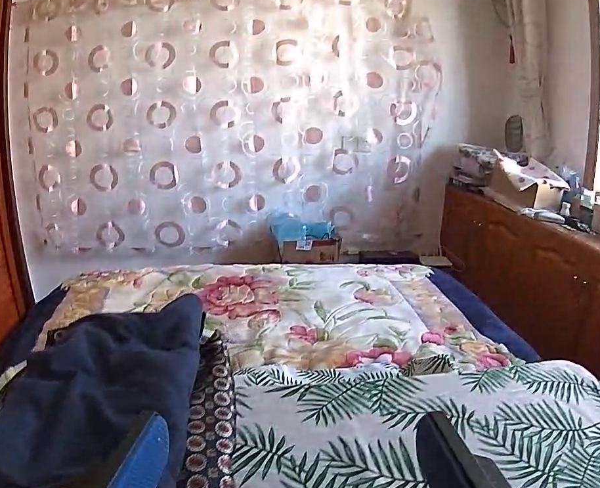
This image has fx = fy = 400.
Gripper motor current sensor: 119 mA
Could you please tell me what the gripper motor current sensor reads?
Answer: 119 mA
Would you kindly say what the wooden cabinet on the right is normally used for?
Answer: It is normally used for storing household belongings.
How far does the camera sit from the floral blanket near (302, 315)?
Answer: 116.0 centimetres
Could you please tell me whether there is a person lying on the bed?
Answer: No, nobody is lying on the bed.
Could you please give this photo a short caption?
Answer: Bedroom with patterned bedding
